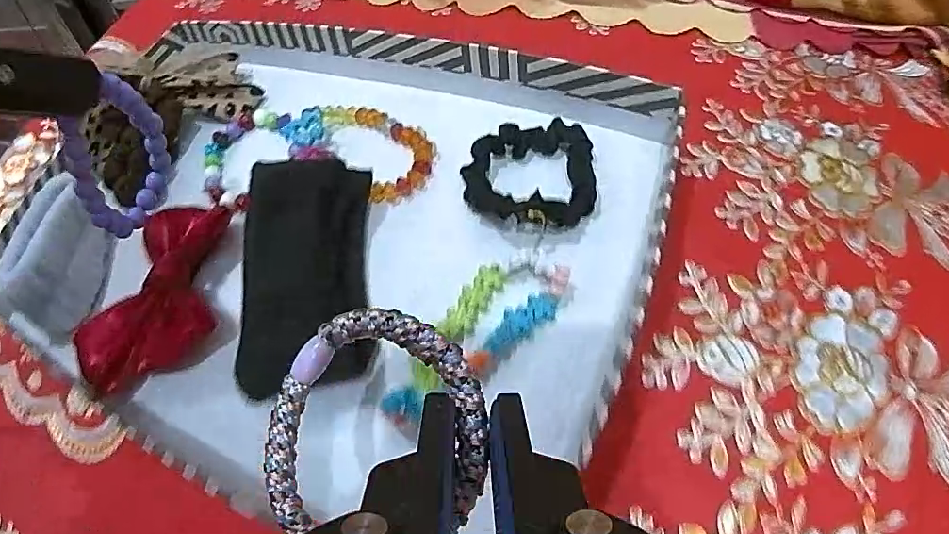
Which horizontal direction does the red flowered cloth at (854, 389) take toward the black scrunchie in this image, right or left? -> left
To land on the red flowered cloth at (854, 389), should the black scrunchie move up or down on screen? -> down
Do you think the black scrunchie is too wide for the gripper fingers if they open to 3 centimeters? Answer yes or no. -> yes
